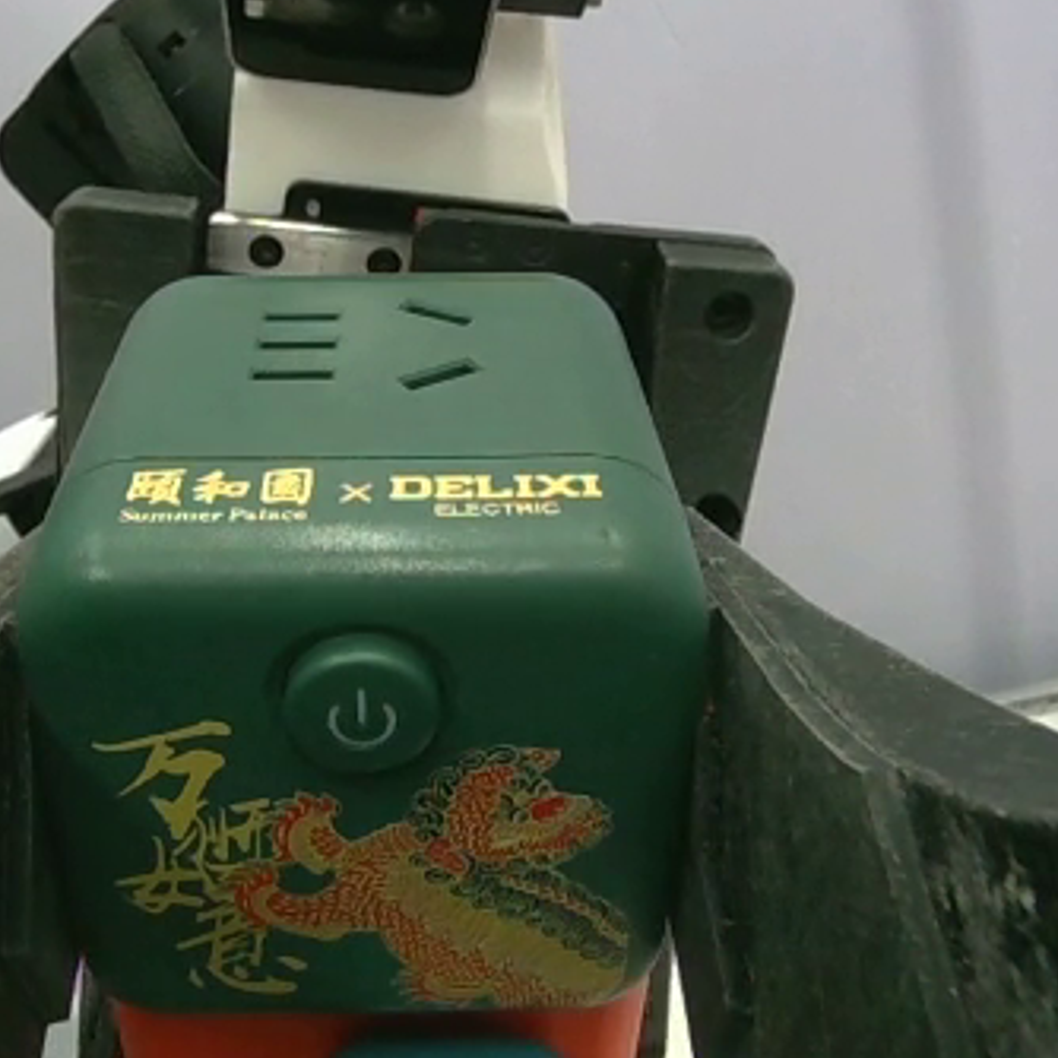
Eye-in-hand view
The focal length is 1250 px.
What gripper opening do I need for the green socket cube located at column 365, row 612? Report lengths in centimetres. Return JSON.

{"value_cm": 5}

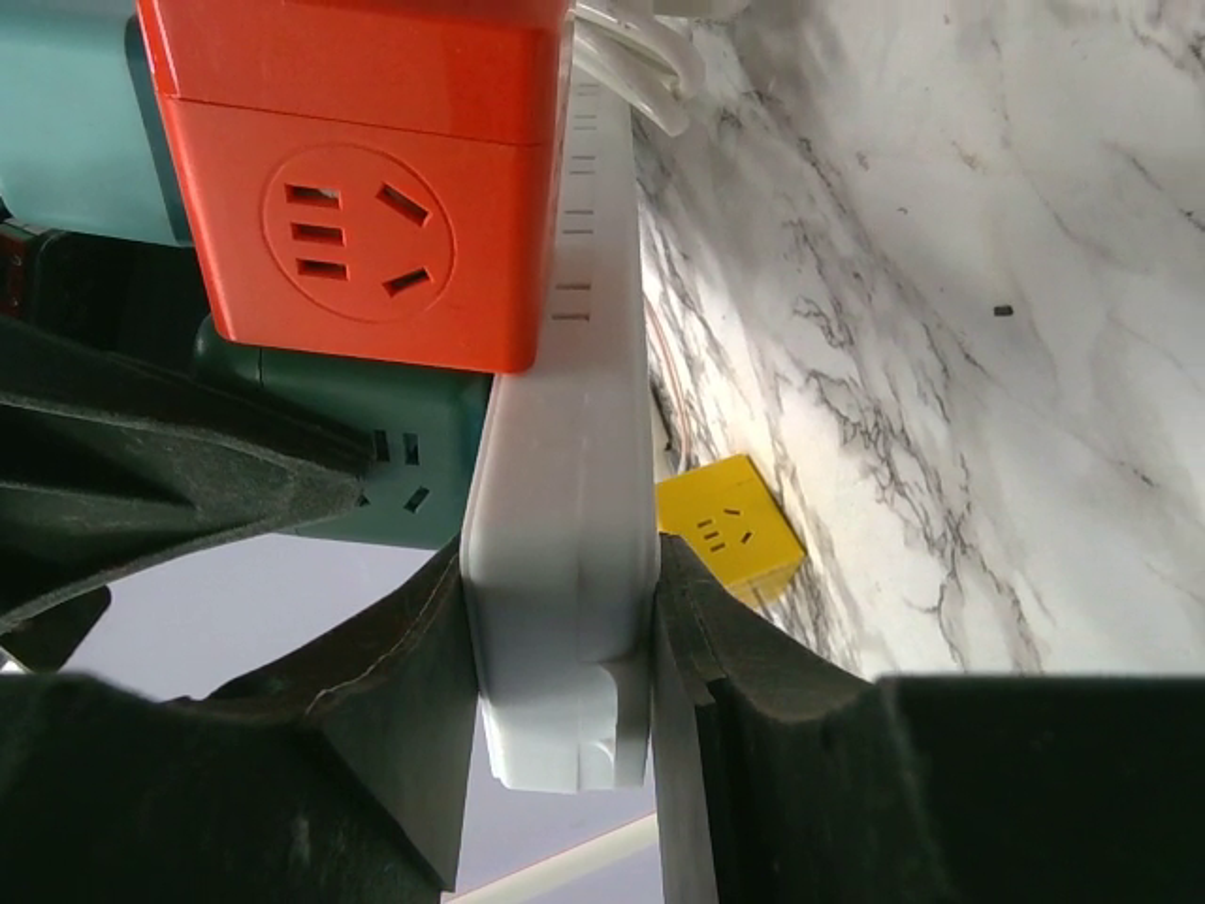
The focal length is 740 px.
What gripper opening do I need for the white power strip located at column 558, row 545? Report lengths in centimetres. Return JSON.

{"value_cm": 3}

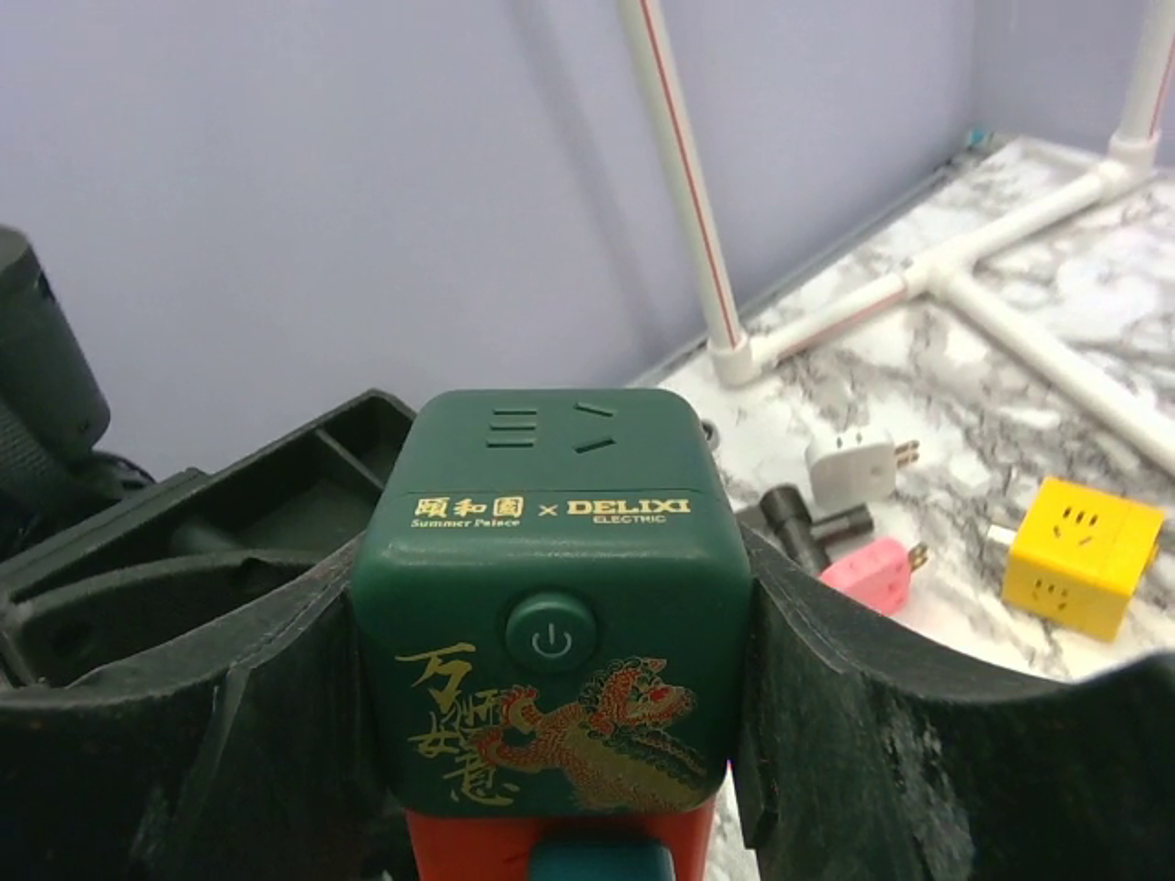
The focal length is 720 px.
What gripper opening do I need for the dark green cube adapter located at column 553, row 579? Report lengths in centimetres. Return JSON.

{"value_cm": 5}

